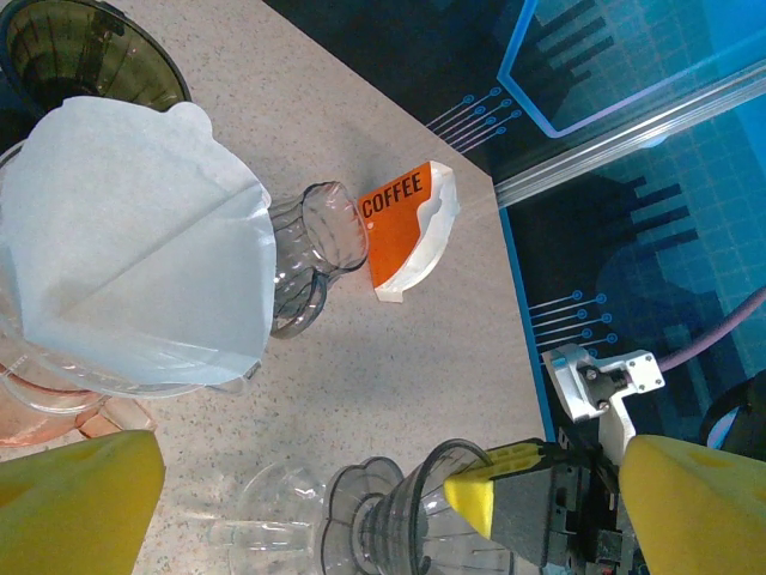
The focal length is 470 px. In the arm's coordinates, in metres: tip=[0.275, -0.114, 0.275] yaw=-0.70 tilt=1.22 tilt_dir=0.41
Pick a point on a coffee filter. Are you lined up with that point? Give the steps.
Coffee filter: pixel (133, 240)
Spot straight below the gripper: (1, 512)
Error right in the image ≈ -0.033 m (as if seen from straight overhead; perspective puts the point's pixel right of the landing spot)
Error up in the image ≈ 0.075 m
Image right, in the arm's axes = (cos(yaw), sin(yaw)) = (cos(-0.70), sin(-0.70)) = (0.765, -0.644)
Image up, in the arm's axes = (-sin(yaw), cos(yaw)) = (0.644, 0.765)
Move = error right · image right + error up · image up = -0.033 · (0.765, -0.644) + 0.075 · (0.644, 0.765) = (0.023, 0.079) m
New position = tip + move = (0.275, -0.114) + (0.023, 0.079) = (0.298, -0.035) m
Distance to move = √(0.023² + 0.079²) = 0.082 m
Lined up (within 0.02 m)? 0.082 ≥ 0.02, so no
